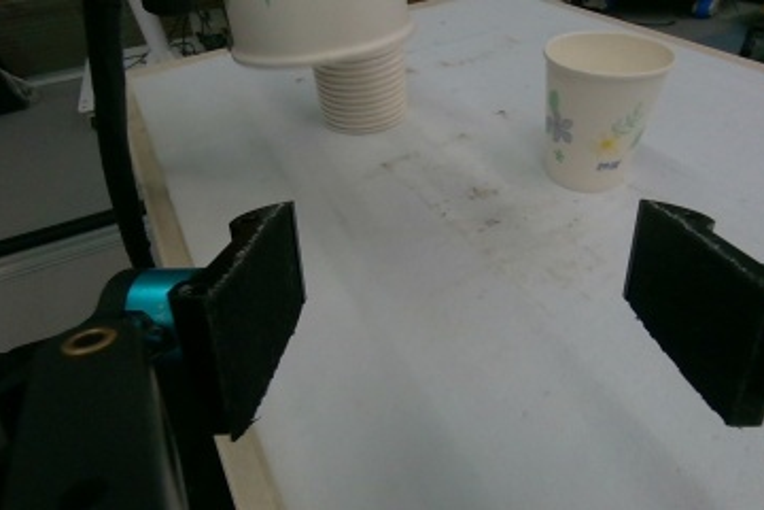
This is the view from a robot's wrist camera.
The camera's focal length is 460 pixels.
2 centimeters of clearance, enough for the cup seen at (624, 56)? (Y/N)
N
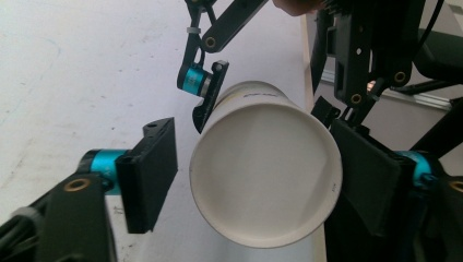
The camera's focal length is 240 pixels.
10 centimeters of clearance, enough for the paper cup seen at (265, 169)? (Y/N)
Y
